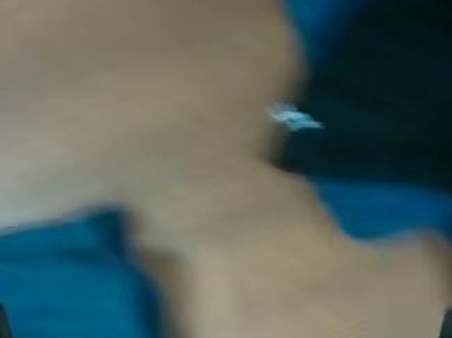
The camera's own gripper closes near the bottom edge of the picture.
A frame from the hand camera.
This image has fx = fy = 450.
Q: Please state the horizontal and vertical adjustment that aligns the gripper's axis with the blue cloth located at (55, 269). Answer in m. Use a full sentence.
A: The in-plane displacement from the gripper axis to the blue cloth located at (55, 269) amounts to 0.126 meters left and 0.125 meters down.
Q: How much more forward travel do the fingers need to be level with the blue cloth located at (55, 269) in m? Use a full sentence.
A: Only counting the approach direction, the blue cloth located at (55, 269) is forward of the fingertip plane by 0.180 meters.
